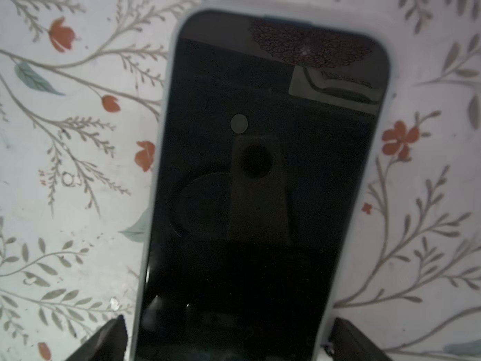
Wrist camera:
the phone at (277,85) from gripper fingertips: 9 centimeters.
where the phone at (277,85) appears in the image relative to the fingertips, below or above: Above.
